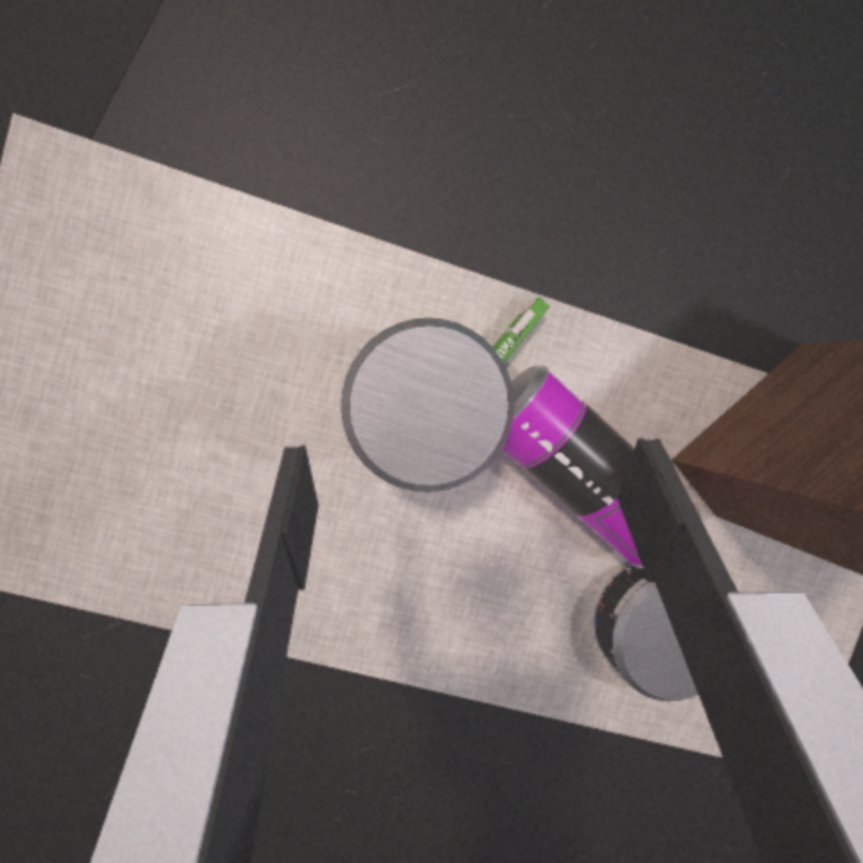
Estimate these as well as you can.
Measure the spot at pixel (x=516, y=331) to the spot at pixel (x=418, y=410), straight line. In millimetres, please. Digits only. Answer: 121
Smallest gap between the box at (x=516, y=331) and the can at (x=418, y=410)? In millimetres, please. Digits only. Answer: 9
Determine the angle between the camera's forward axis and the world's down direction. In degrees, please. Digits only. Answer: 9
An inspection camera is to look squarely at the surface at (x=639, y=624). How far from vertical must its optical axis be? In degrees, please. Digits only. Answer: 0
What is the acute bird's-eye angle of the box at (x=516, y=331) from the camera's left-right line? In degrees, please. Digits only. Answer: 51
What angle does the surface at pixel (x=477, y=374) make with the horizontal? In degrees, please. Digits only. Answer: 0
